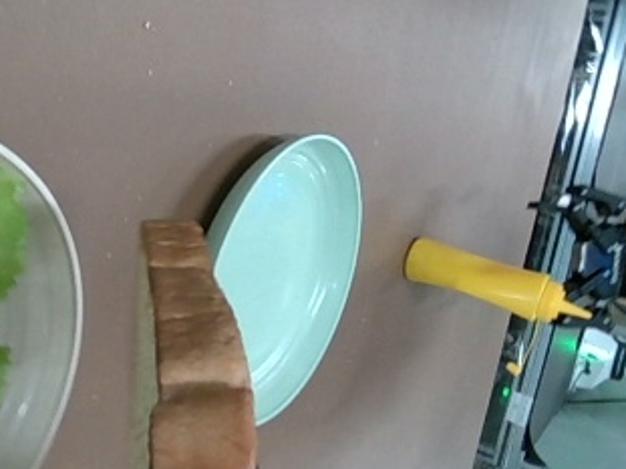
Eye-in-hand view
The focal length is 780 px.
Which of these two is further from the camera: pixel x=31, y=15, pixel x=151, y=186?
Pixel x=151, y=186 lies farther out.
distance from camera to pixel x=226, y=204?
Looks like 463 millimeters.
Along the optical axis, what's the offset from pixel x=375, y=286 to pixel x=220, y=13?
Roughly -339 millimeters.
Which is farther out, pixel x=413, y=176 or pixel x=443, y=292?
Farther: pixel x=443, y=292
